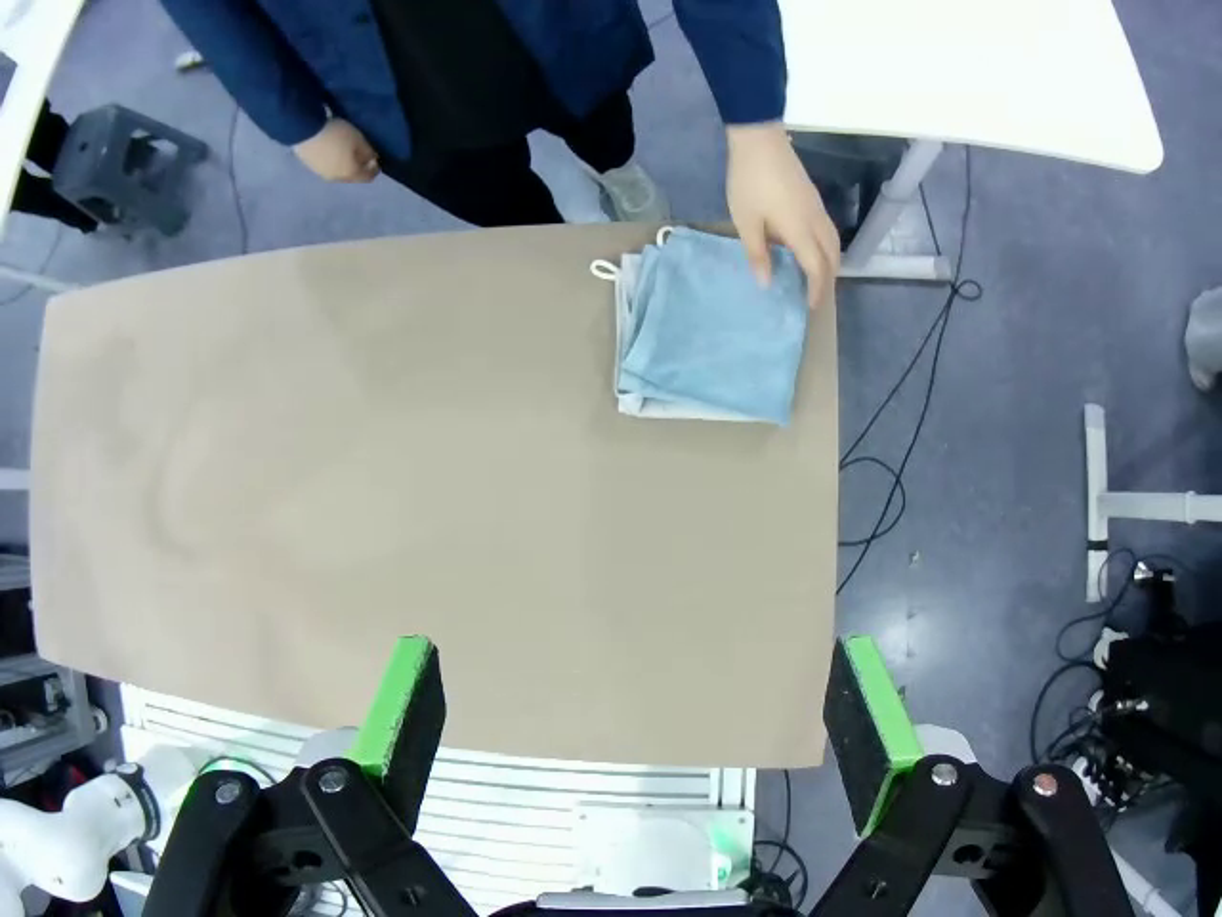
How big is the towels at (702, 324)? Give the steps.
Actual span ≈ 20.2 cm
Edge pixels: (616, 319), (807, 330)
Apparent span = √((807 - 616)² + (330 - 319)²) = 191 px
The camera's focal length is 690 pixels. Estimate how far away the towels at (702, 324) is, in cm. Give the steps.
Distance = focal length × actual span / apparent span = 690 × 20.2 / 191 = 73.0 cm
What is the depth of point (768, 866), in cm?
153.5
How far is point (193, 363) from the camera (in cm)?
80.0
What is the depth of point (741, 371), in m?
0.691
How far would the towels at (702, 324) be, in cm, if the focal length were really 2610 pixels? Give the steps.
Distance = focal length × actual span / apparent span = 2610 × 20.2 / 191 = 276.0 cm
